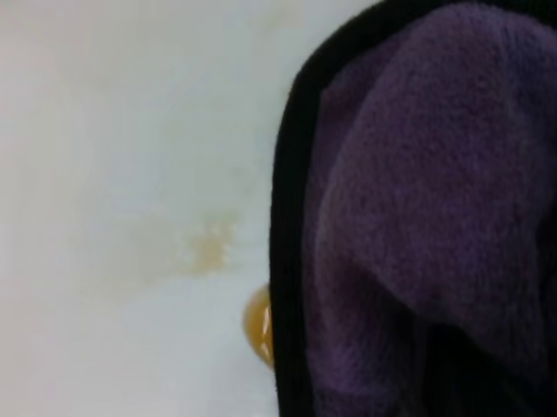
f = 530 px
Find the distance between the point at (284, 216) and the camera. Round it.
13 cm
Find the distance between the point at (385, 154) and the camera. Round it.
12 cm
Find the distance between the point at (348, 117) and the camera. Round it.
13 cm
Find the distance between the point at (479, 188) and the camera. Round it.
11 cm
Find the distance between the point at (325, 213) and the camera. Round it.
13 cm
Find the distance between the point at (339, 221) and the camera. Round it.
13 cm
